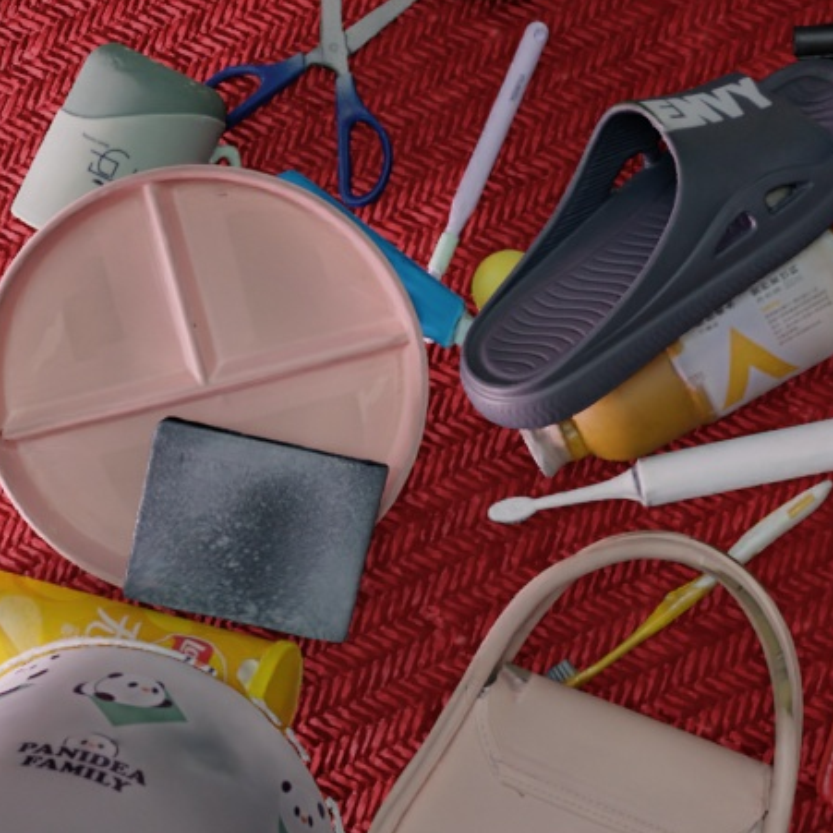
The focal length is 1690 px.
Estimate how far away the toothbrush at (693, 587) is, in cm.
86.8
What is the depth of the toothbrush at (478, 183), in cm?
92.7
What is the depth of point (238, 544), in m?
0.860
